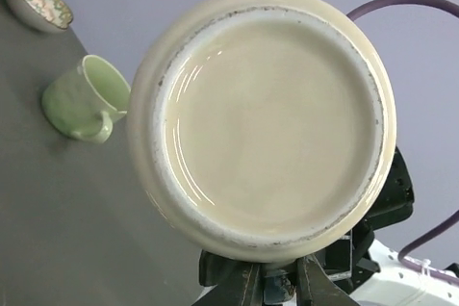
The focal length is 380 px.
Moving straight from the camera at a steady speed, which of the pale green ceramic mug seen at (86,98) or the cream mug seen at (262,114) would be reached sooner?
The cream mug.

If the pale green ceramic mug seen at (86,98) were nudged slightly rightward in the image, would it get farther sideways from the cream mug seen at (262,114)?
No.

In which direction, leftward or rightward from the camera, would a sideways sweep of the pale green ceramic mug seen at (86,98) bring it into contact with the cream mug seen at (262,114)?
Rightward.

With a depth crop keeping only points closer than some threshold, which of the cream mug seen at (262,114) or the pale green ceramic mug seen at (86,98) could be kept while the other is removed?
The cream mug.

